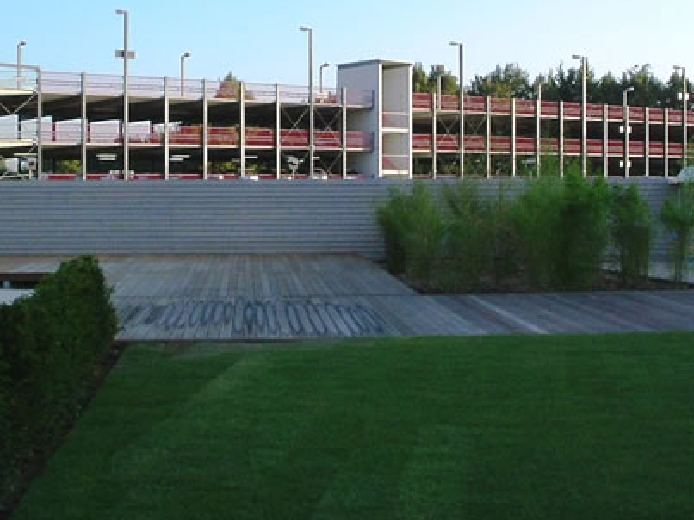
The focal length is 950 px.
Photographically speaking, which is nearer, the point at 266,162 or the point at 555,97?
the point at 266,162

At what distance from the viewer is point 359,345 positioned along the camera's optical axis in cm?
820

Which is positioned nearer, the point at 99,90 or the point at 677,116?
the point at 99,90

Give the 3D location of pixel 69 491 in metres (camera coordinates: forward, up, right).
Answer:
(4.40, -1.08, -1.29)

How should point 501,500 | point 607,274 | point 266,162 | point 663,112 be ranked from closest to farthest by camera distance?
point 501,500 → point 607,274 → point 266,162 → point 663,112

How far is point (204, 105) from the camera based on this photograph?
44.6 m

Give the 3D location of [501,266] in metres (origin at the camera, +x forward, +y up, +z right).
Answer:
(13.46, -0.08, 2.16)

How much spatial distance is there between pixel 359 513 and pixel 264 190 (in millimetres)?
14956

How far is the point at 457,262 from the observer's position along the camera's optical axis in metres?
13.1

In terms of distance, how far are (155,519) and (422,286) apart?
9554 mm

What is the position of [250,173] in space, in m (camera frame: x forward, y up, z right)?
(50.68, 4.64, -5.15)

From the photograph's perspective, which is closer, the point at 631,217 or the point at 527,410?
the point at 527,410

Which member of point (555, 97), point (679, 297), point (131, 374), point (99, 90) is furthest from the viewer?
point (555, 97)

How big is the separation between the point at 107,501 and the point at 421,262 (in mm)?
9538

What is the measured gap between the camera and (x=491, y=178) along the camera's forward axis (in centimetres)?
1619

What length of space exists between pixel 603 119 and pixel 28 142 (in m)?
35.3

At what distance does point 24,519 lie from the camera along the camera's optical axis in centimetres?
405

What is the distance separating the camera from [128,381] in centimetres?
670

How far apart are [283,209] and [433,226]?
5.81m

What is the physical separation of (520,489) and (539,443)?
2.49 feet

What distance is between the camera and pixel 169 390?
21.1 ft

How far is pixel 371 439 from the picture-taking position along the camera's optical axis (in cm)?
519

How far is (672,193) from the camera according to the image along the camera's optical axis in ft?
62.2
